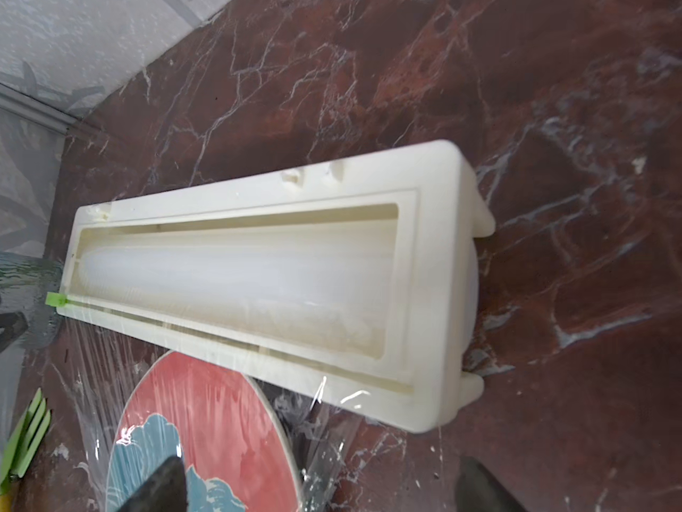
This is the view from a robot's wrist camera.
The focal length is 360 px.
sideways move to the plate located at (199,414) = Left: 92 mm
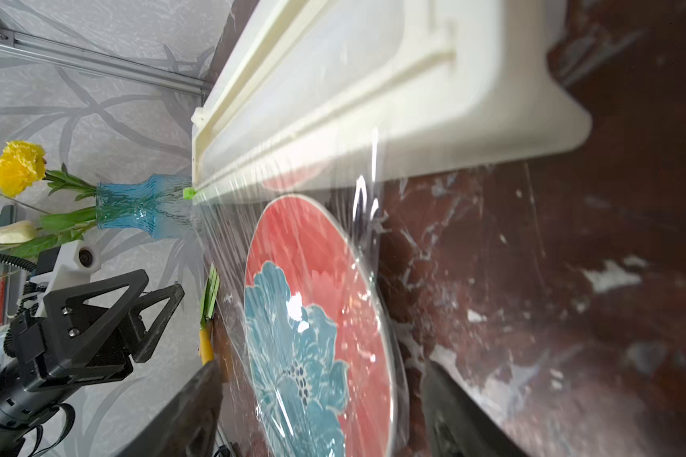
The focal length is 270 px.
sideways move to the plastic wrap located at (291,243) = Left: 26 mm
